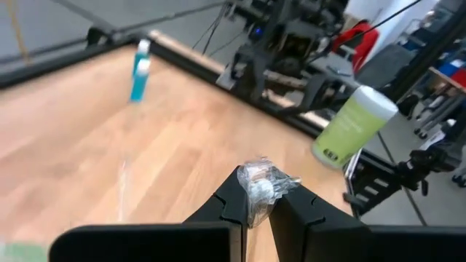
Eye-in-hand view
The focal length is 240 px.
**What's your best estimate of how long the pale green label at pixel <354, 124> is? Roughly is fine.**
About 16 cm, I think.

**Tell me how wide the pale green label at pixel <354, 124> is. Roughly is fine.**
Looks like 10 cm.

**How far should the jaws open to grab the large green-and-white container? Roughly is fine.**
Somewhere near 10 cm.

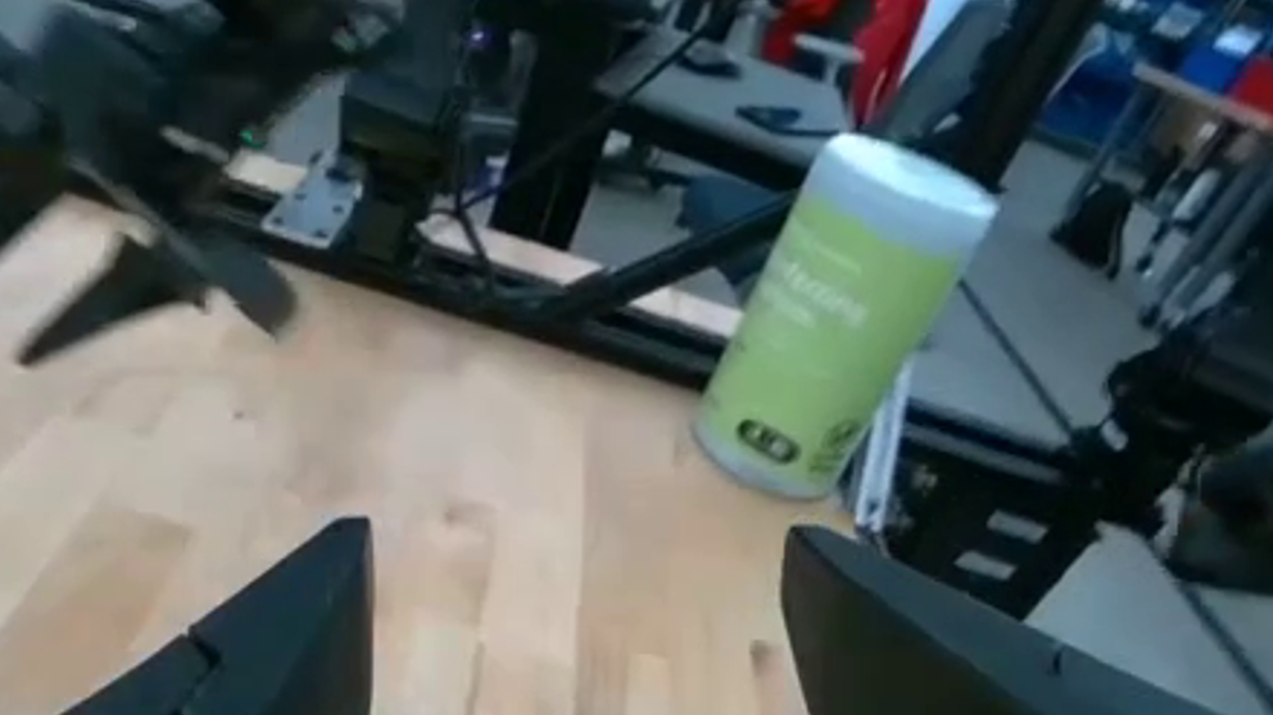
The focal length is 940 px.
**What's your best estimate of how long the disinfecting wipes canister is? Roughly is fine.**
About 23 cm, I think.

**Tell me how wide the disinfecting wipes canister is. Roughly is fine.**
Looks like 10 cm.

